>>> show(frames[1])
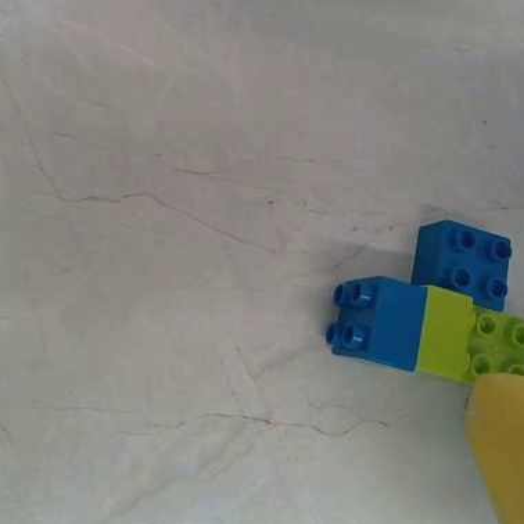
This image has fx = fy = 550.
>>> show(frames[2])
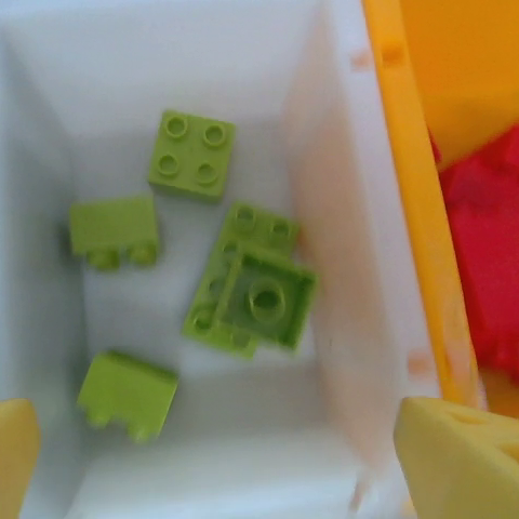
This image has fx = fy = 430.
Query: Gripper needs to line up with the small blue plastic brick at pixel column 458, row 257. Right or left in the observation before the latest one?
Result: Right
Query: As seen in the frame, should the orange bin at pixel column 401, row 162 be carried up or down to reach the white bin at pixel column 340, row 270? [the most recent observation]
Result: Down
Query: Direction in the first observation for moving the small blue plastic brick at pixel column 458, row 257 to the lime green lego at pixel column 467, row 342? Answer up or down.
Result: Down
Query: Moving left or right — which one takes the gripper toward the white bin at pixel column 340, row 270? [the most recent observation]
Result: Right
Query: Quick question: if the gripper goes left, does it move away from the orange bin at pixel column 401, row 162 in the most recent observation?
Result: Yes
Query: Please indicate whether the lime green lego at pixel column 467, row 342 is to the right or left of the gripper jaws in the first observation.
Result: Right
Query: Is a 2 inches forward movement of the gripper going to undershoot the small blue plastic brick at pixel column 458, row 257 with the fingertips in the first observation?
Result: Yes
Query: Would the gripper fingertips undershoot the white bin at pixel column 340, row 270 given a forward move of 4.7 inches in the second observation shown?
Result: No
